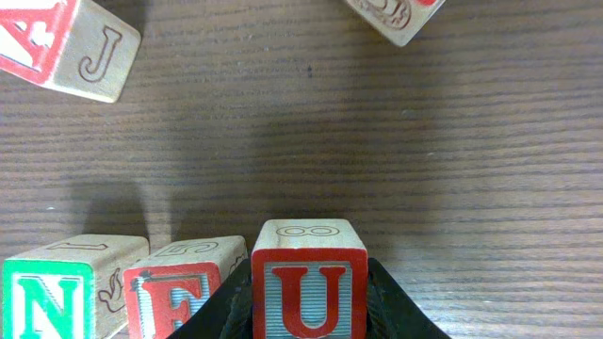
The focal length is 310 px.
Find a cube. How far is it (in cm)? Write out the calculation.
Location: (308, 254)
Opposite edges: (252, 279), (366, 279)
Size in pixels = 366 - 252 = 114 px
Actual size ≈ 2.9 cm
Distance from the camera = focal length × actual size / size in pixels = 310 × 2.9 / 114 = 7.9 cm
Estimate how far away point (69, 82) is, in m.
0.095
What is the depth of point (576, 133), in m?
0.107
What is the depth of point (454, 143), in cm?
11.0
